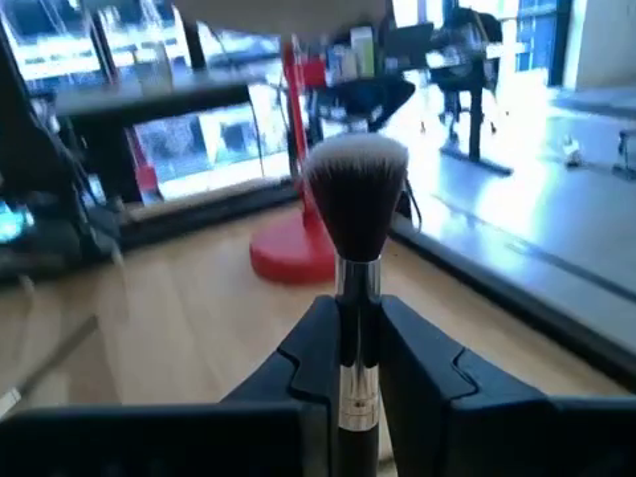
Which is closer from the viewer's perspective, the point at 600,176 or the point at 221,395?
the point at 221,395

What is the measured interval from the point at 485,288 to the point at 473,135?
10.272ft

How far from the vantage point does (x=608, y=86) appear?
14.034ft

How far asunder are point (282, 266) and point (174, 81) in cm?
80.8

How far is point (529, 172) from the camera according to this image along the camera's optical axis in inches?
113.50

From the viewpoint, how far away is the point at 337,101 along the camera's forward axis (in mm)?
2958

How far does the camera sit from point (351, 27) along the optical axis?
0.302 m

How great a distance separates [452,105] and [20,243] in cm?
354.2

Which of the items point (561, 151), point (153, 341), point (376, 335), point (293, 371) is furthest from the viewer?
point (561, 151)

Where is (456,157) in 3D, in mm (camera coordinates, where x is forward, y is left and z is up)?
(3341, -1080, 635)

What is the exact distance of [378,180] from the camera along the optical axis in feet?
0.304

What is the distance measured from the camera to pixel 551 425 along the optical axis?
38 mm

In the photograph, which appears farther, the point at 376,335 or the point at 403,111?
the point at 403,111

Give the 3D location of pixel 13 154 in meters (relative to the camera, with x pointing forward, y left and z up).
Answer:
(0.473, 0.336, 0.093)

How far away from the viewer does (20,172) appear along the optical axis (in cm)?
48.3

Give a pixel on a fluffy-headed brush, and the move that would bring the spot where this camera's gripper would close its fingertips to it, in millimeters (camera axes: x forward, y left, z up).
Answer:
(353, 213), offset (-15, 4, 24)

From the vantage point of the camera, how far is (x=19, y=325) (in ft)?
1.489

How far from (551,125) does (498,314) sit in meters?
3.907
